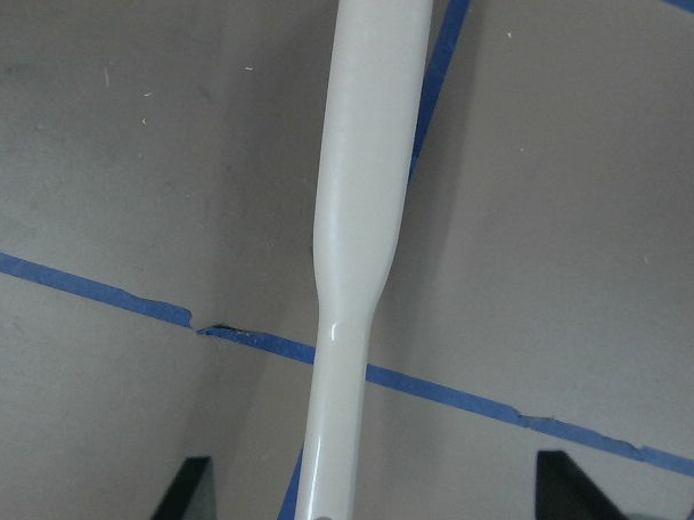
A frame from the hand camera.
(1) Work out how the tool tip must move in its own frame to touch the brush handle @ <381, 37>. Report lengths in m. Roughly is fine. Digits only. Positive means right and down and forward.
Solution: +0.01, -0.15, +0.07
